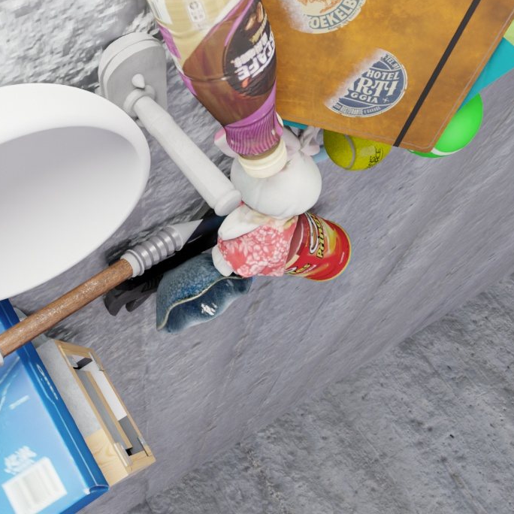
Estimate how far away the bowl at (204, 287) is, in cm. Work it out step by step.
Edge pixels: (162, 331), (252, 277)
Actual size across the view ≈ 11.0 cm
Size in pixels = √((252 - 162)² + (331 - 277)²) = 105 px
Focal length ≈ 690 px
Distance = focal length × actual size / size in pixels = 690 × 11.0 / 105 = 72.3 cm
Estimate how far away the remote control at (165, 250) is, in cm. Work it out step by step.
Edge pixels: (112, 289), (219, 216)
Actual size across the view ≈ 12.6 cm
Size in pixels = √((219 - 112)² + (289 - 216)²) = 130 px
Distance = focal length × actual size / size in pixels = 690 × 12.6 / 130 = 66.9 cm
